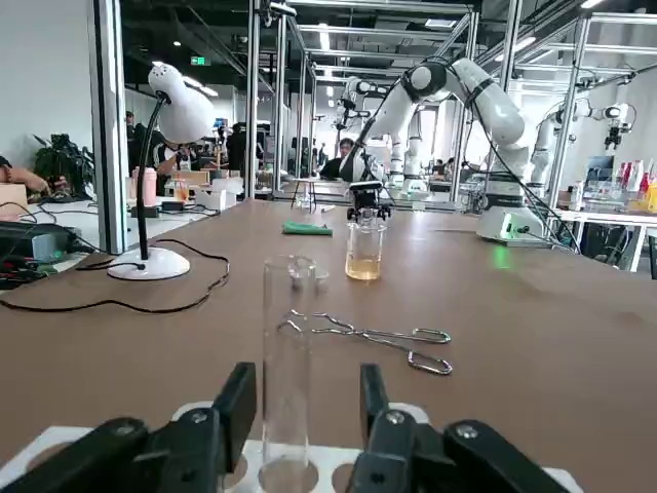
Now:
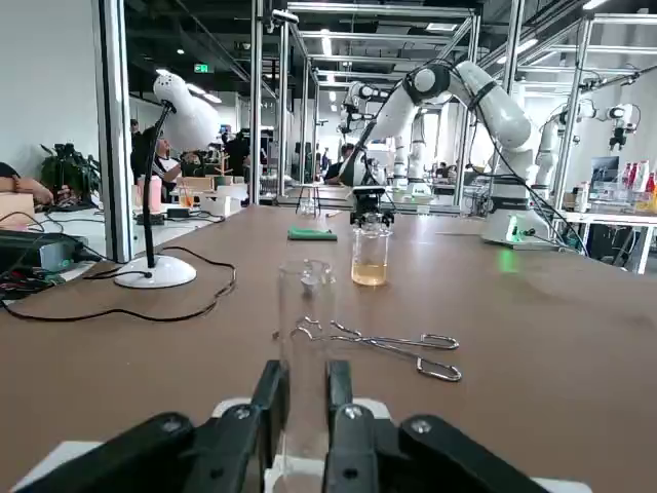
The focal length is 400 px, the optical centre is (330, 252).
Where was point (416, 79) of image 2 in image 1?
[413, 76]
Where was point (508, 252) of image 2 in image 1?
[502, 248]
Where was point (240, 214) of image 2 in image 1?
[235, 207]
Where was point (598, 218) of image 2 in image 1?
[592, 217]
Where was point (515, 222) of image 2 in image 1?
[510, 219]
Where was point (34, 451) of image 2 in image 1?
[23, 439]
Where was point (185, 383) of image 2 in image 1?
[176, 374]
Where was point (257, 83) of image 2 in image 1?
[253, 77]
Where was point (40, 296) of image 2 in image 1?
[31, 286]
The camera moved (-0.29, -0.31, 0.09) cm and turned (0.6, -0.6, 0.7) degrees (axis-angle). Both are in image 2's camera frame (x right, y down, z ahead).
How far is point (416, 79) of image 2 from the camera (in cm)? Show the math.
Same point in image 1: (413, 76)
Lens distortion: small
Corrected for the turn = (413, 76) rotated by (-0.6, 0.6, -0.7) degrees = (415, 80)
Parallax in x = 415 − 416 = -1 px, too small to triangulate
Depth ≈ 131.2 cm
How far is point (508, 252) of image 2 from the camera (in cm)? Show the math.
Same point in image 1: (502, 248)
Lens distortion: small
Corrected for the turn = (502, 248) rotated by (-0.6, 0.6, -0.7) degrees = (507, 250)
Parallax in y = 250 − 252 = -2 px, too small to triangulate
Depth ≈ 114.6 cm
